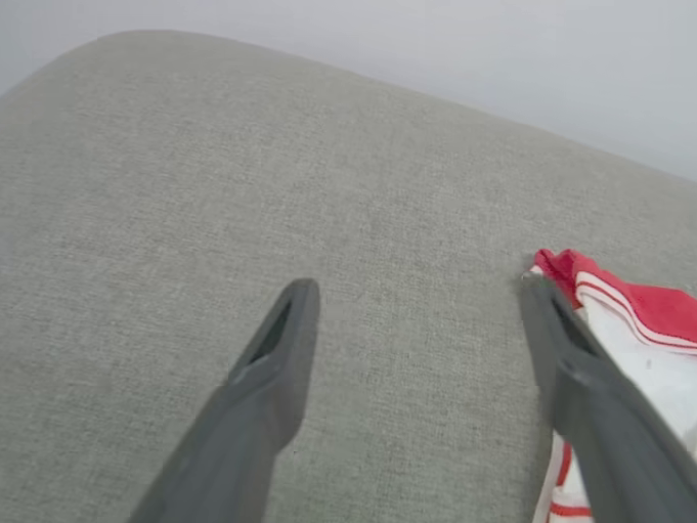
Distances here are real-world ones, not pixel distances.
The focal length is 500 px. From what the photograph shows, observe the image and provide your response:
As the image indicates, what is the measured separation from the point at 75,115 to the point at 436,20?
0.365 metres

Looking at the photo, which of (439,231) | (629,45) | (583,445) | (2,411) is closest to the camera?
(583,445)

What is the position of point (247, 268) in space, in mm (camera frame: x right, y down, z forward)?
(-49, 3, 258)

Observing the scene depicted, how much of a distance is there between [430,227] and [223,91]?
7.63 inches

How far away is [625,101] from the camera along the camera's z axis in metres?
0.536

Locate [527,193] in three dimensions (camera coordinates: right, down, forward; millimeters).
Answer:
(122, -46, 332)

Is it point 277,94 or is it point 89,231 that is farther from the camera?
point 277,94

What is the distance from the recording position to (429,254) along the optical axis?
0.278m

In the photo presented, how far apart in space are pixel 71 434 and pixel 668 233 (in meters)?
0.356

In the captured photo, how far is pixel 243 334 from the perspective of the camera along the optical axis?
23.3 centimetres

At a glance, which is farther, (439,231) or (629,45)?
(629,45)

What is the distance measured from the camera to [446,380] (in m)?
0.227

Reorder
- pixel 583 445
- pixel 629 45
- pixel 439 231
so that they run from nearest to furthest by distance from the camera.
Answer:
pixel 583 445 → pixel 439 231 → pixel 629 45

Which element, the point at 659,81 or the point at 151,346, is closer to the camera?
the point at 151,346

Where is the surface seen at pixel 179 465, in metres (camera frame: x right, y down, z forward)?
(-0.022, 0.027, 0.073)

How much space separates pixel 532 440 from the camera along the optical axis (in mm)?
214

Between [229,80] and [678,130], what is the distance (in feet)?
1.679

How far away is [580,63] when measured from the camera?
0.517 meters

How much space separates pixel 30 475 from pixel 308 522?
0.096m

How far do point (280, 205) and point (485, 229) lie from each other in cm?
12.1

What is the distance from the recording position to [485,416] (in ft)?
0.717

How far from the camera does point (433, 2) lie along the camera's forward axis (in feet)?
1.663

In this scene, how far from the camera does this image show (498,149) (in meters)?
0.372
